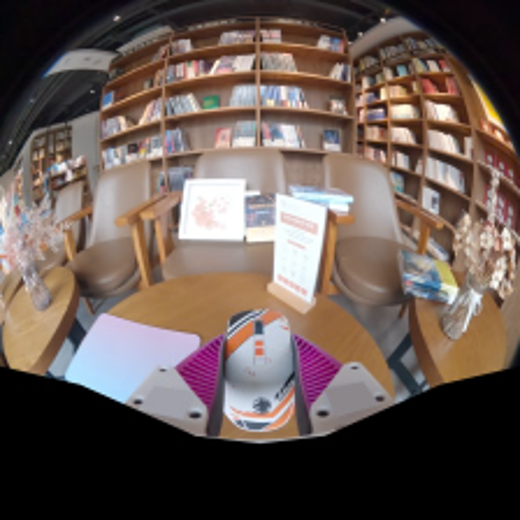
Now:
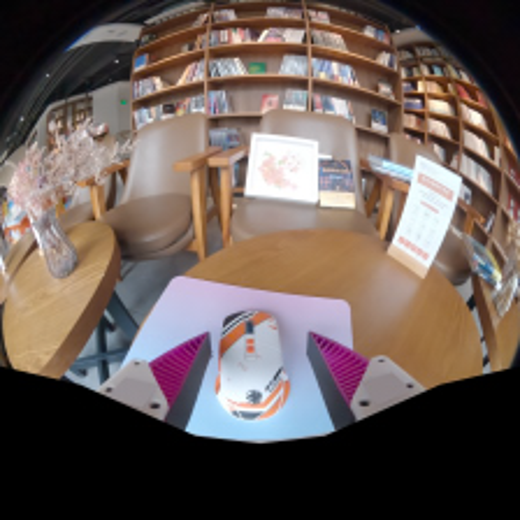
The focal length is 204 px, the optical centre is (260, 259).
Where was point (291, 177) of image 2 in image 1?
[220, 218]
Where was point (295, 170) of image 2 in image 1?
[224, 211]
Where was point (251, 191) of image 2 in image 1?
[185, 235]
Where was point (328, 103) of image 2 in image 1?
[277, 131]
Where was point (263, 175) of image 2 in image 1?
[195, 218]
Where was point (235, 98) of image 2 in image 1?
[191, 135]
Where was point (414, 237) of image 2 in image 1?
[289, 275]
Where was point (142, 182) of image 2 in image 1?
[104, 226]
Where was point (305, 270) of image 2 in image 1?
[180, 311]
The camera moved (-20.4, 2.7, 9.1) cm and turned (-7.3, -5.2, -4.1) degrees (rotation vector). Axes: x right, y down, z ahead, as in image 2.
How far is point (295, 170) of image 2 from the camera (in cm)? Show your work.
Same point in image 1: (224, 211)
Lens distortion: too large to triangulate
Depth ≈ 75.6 cm
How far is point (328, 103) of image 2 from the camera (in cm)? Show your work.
Same point in image 1: (277, 131)
Lens distortion: too large to triangulate
Depth ≈ 120.1 cm
